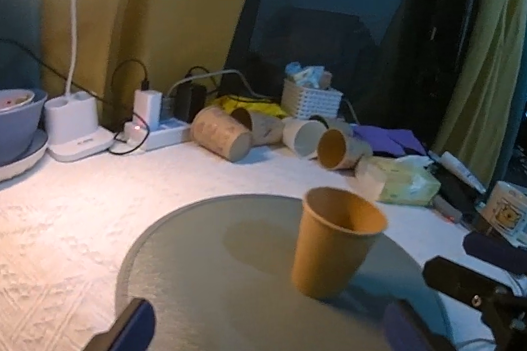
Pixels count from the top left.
Edge to edge, the brown paper cup at (214, 130) spans six centimetres.
Measured from the camera, the farther of the desk lamp at (75, 135) and the white basket at (301, 101) is the white basket.
From the lens, the brown paper cup at (214, 130) is about forty-four centimetres away.
